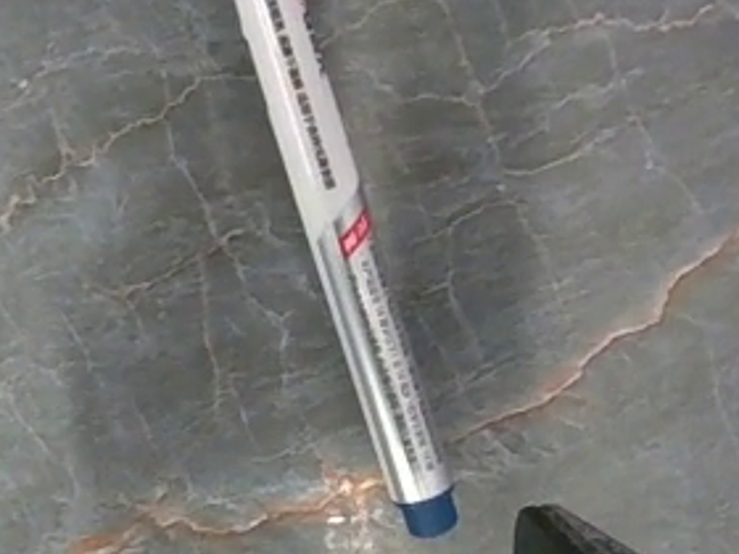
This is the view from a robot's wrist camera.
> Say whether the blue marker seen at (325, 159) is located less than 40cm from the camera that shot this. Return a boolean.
true
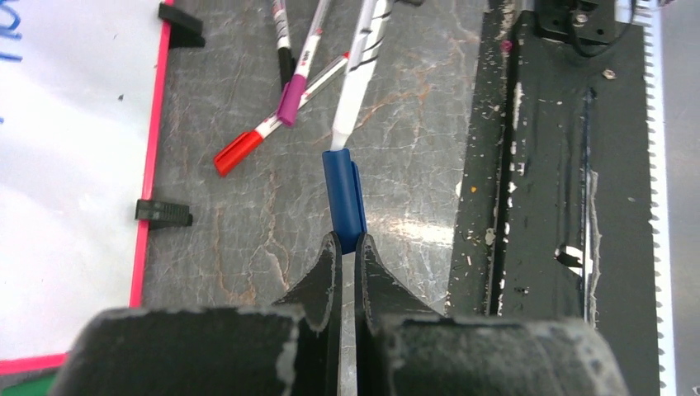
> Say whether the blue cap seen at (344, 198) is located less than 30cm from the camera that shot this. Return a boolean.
true
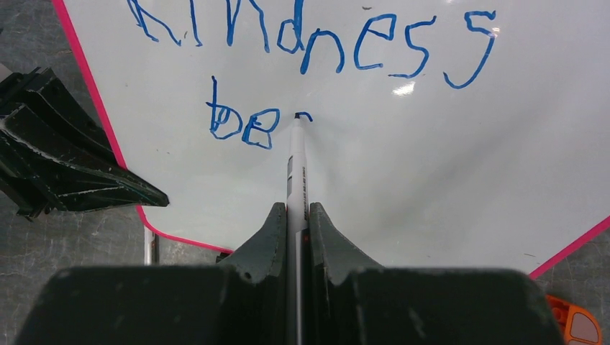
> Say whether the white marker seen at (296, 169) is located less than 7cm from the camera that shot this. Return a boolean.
false
